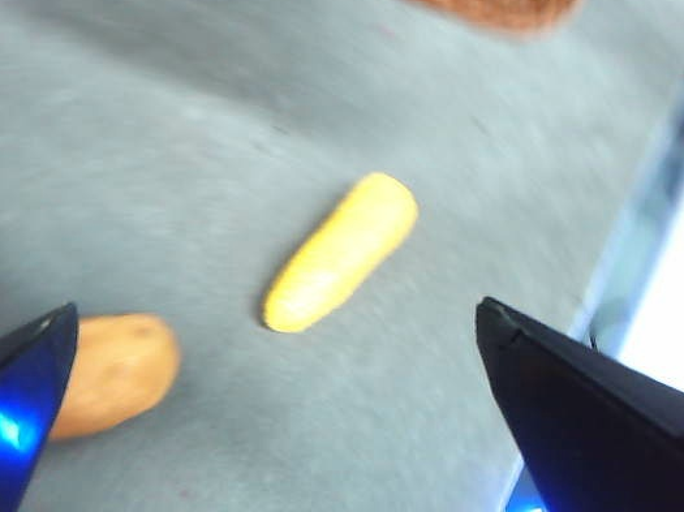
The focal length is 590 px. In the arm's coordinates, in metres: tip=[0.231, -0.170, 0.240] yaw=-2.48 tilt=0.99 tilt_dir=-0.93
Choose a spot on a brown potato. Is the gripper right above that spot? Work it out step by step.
Brown potato: pixel (127, 362)
Where the gripper would land: (268, 504)
Gap right in the picture ~ -0.073 m
Gap up in the picture ~ 0.056 m
Picture right, in the arm's axes = (cos(yaw), sin(yaw)) = (cos(-2.48), sin(-2.48)) = (-0.789, -0.614)
Picture up, in the arm's axes = (-sin(yaw), cos(yaw)) = (0.614, -0.789)
Move = gap right * picture right + gap up * picture up = -0.073 * (-0.789, -0.614) + 0.056 * (0.614, -0.789) = (0.092, 0.001) m
New position = tip + move = (0.231, -0.170) + (0.092, 0.001) = (0.323, -0.169) m
Length of the move = sqrt(0.092**2 + 0.001**2) = 0.092 m
Lined up (within 0.02 m)? 0.092 >= 0.02, so no
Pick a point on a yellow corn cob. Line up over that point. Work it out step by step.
Yellow corn cob: pixel (369, 224)
Where the gripper would land: (268, 504)
Gap right in the picture ~ 0.064 m
Gap up in the picture ~ 0.155 m
Picture right, in the arm's axes = (cos(yaw), sin(yaw)) = (cos(-2.48), sin(-2.48)) = (-0.789, -0.614)
Picture up, in the arm's axes = (-sin(yaw), cos(yaw)) = (0.614, -0.789)
Move = gap right * picture right + gap up * picture up = 0.064 * (-0.789, -0.614) + 0.155 * (0.614, -0.789) = (0.045, -0.162) m
New position = tip + move = (0.231, -0.170) + (0.045, -0.162) = (0.276, -0.332) m
Length of the move = sqrt(0.045**2 + (-0.162)**2) = 0.168 m
Lined up already (within 0.02 m)? 0.168 >= 0.02, so no
